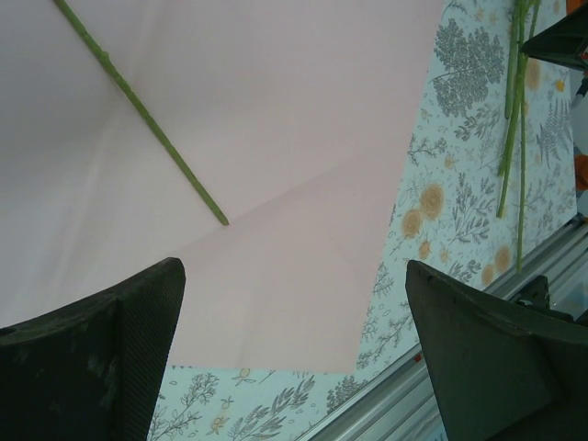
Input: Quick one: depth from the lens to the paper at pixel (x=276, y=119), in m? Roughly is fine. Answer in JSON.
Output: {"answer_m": 0.28}
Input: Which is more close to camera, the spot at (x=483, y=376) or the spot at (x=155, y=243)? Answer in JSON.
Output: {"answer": "spot at (x=483, y=376)"}
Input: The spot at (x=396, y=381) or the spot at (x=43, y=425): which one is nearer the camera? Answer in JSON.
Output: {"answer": "spot at (x=43, y=425)"}
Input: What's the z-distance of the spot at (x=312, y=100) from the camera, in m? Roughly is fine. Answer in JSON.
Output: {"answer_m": 0.30}
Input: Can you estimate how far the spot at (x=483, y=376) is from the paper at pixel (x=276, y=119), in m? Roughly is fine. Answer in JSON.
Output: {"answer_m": 0.24}
